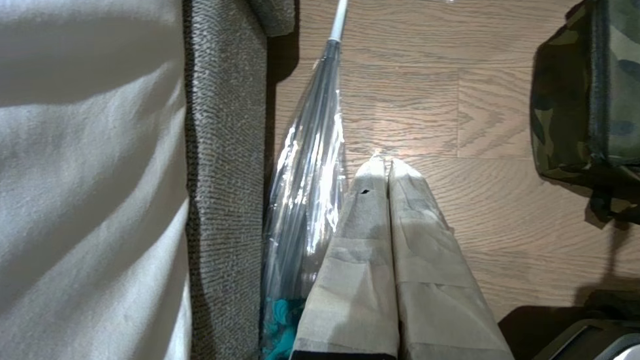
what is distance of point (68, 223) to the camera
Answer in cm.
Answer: ~17.6 cm
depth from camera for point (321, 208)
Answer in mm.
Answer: ~581 mm
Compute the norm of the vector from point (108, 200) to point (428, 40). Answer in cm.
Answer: ~54.9 cm
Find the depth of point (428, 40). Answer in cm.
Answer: ~63.3 cm
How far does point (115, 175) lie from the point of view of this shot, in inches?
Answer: ~8.2 in
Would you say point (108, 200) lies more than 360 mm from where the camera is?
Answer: no
